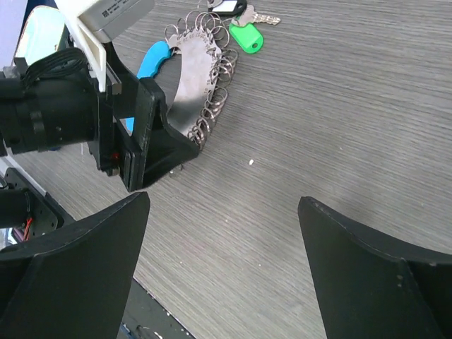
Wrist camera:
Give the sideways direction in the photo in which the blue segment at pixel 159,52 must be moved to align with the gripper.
right
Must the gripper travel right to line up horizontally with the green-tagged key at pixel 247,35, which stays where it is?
yes
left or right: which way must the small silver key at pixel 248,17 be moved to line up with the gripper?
left
